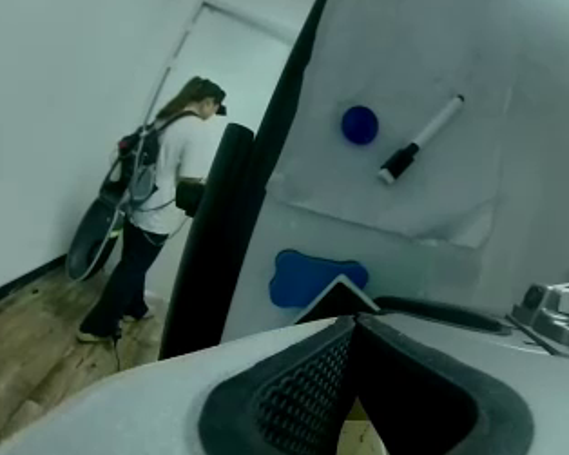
Need to know the nearer one: the spot at pixel (499, 4) or the spot at pixel (298, 390).

the spot at pixel (298, 390)

Estimate the camera's range to the spot at pixel (372, 104).

approx. 18.9cm

Figure out the depth difference between the spot at pixel (187, 17) and the closer spot at pixel (334, 271)

approx. 164.6cm

Checking: how far is the spot at pixel (334, 271) from the spot at pixel (499, 4)?

approx. 31.9cm

what depth is the spot at pixel (504, 240) at

approx. 23.2cm

Straight-line distance, the spot at pixel (187, 17) to the spot at pixel (504, 240)?

approx. 258.0cm

What's the depth to the spot at pixel (482, 212)?

approx. 21.4cm

